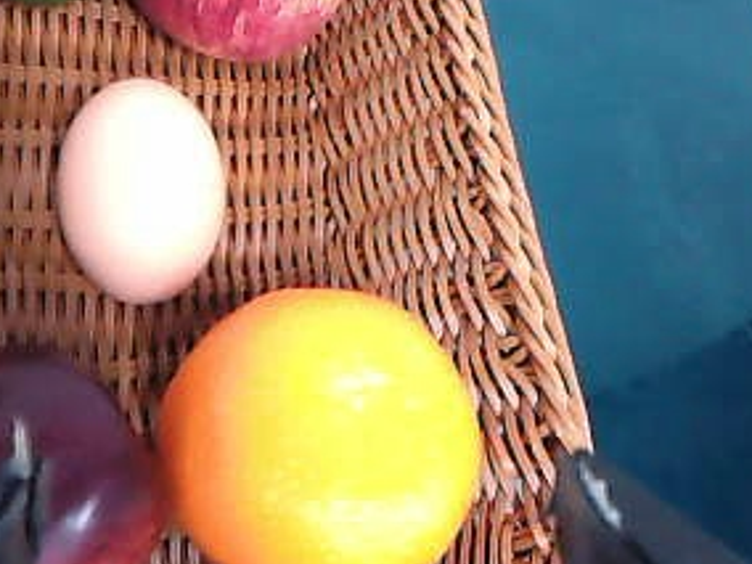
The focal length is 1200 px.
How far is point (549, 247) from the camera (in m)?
0.40
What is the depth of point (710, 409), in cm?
39.6
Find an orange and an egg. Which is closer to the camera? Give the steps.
Orange: pixel (321, 448), depth ≈ 26.7 cm
Egg: pixel (139, 178), depth ≈ 30.6 cm
Compare the depths: 26.7 < 30.6
Closer: orange
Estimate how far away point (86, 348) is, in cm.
32.2
